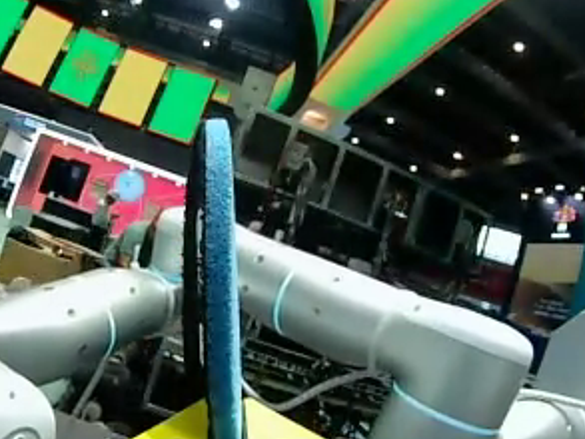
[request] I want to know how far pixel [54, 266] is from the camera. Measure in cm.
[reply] 276.1 cm
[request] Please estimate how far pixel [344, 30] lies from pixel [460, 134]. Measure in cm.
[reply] 292.3 cm
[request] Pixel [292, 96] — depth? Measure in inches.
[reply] 248.1 in
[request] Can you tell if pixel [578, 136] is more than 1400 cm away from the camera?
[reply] no
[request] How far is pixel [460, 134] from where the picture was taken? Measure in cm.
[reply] 710.0 cm
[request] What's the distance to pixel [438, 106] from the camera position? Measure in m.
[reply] 6.644 m
